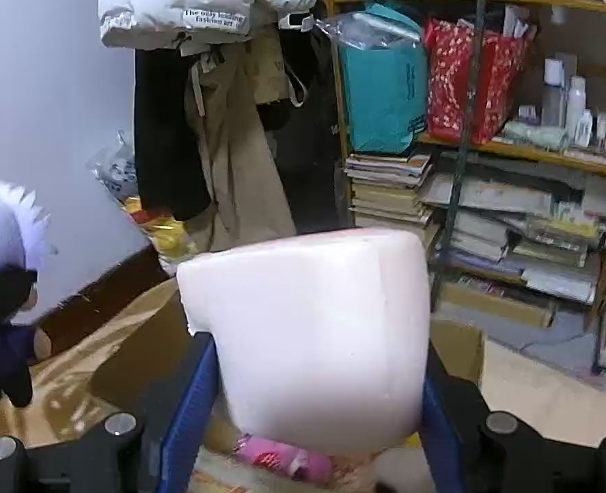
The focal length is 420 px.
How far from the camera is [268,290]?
92 millimetres

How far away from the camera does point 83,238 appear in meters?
1.14

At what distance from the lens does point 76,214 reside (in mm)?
1104

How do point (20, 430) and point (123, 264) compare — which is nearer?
point (20, 430)

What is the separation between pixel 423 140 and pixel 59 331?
45.93 inches

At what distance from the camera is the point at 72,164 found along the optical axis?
1.05 metres

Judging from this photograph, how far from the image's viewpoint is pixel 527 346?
901 millimetres

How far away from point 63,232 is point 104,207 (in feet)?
0.49

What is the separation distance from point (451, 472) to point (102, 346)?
50.7cm

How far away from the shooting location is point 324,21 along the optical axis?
806 millimetres

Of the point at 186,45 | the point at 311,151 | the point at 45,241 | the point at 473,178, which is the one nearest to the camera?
the point at 45,241

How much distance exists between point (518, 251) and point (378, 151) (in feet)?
1.37

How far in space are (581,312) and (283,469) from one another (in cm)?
95.1

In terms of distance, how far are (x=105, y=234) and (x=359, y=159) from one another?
31.33 inches

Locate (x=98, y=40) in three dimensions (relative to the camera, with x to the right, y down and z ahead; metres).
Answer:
(-0.581, -0.574, 0.984)

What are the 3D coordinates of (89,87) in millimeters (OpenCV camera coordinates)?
(-604, -440, 1016)

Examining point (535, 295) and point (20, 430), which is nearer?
point (20, 430)

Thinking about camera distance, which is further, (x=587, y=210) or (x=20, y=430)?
(x=587, y=210)

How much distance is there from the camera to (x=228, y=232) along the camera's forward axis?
1.18m

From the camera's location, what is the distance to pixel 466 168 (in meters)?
0.93

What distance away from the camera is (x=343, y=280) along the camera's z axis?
0.09 m

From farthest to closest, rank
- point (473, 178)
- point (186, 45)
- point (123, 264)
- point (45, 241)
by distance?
point (123, 264) > point (473, 178) > point (186, 45) > point (45, 241)

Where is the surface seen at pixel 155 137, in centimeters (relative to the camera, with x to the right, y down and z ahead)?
(-35.8, -26.2, 95.3)
